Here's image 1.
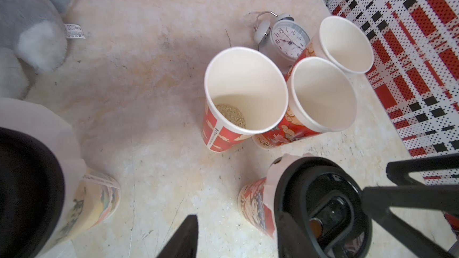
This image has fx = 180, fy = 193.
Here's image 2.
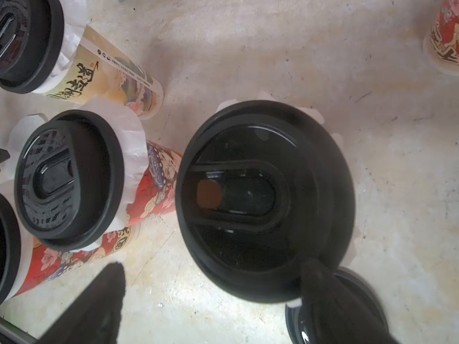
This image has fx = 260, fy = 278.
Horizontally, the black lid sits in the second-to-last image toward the right.
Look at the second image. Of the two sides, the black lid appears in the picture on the left.
